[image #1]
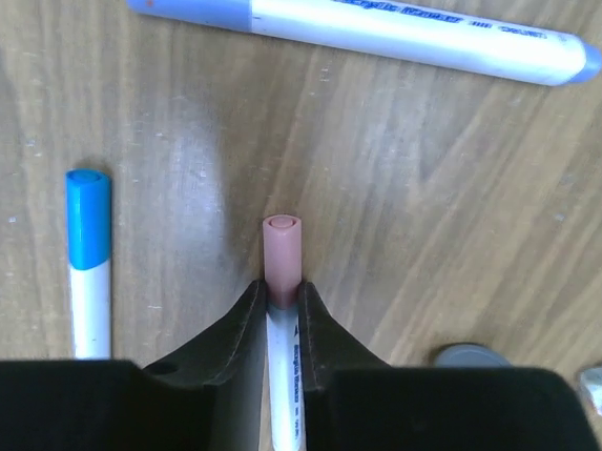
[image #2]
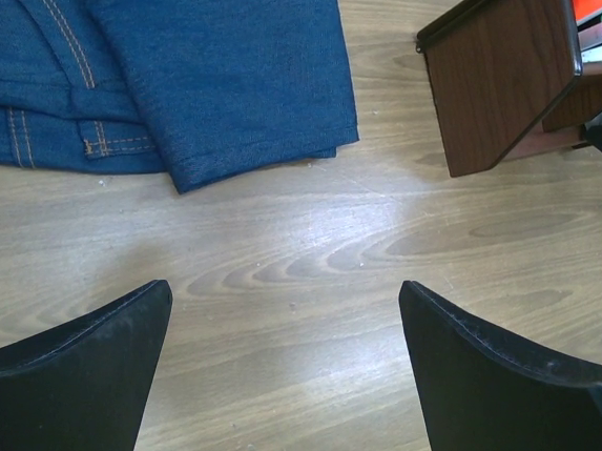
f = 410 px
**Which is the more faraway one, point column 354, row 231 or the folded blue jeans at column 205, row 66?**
point column 354, row 231

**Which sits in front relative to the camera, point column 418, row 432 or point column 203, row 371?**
point column 203, row 371

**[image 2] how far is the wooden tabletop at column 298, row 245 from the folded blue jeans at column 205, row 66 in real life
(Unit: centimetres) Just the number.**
14.8

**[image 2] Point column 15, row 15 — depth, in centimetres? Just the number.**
25.8

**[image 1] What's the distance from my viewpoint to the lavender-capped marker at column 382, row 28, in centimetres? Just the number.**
10.4

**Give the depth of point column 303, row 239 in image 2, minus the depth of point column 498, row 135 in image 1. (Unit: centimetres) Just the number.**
20.5

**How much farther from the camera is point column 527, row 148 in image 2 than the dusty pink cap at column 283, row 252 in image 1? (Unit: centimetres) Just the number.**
23.8

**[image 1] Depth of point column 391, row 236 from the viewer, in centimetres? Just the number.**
14.3

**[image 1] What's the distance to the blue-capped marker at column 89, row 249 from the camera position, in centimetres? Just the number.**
13.0

